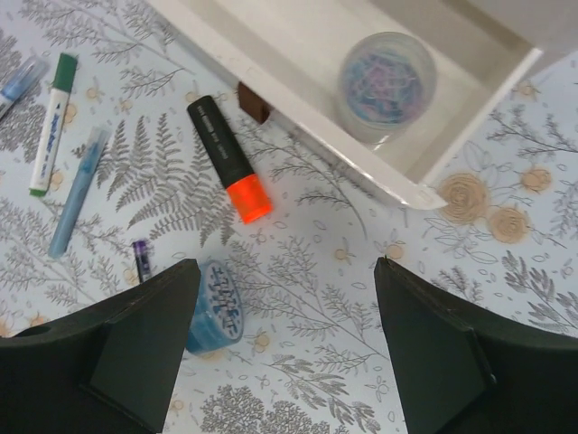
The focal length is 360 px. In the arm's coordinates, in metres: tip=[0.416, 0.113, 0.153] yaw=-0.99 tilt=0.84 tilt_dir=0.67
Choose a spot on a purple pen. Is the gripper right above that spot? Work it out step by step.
Purple pen: pixel (141, 252)
Spot straight below the gripper: (305, 238)
Offset right in the image ≈ -0.137 m
Offset up in the image ≈ -0.013 m
Image right, in the arm's axes = (cos(yaw), sin(yaw)) = (cos(-0.99), sin(-0.99)) = (0.549, -0.836)
Image up, in the arm's axes = (-sin(yaw), cos(yaw)) = (0.836, 0.549)
Move = offset right · image right + offset up · image up = -0.137 · (0.549, -0.836) + (-0.013) · (0.836, 0.549) = (-0.086, 0.107) m
Target = tip + move = (0.416, 0.113) + (-0.086, 0.107) = (0.330, 0.220) m
Length of the move = √((-0.086)² + 0.107²) = 0.137 m
Lined up (within 0.02 m)? 0.137 ≥ 0.02, so no
